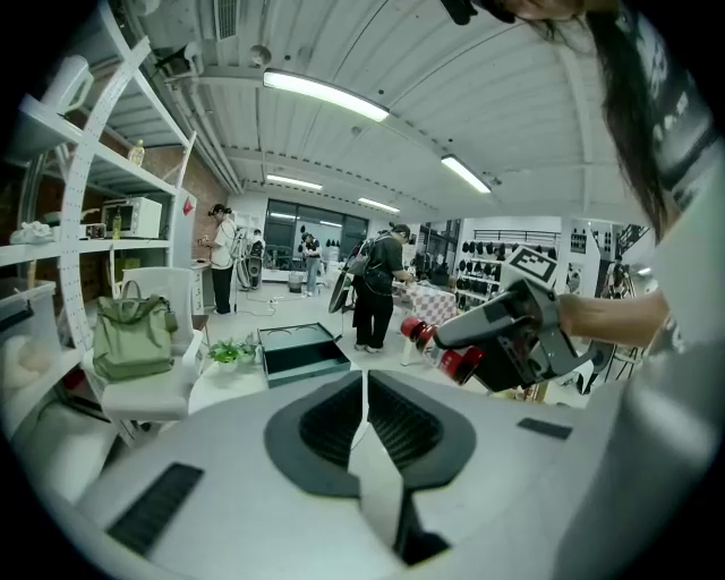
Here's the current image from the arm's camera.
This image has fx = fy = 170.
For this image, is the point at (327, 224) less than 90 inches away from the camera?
No
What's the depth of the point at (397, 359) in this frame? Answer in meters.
1.769 meters
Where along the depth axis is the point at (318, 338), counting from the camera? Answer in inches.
22.9 inches
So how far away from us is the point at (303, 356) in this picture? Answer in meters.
0.520 meters
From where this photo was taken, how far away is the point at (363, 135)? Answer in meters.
2.031 meters
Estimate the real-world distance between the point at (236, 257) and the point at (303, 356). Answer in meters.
2.383 meters
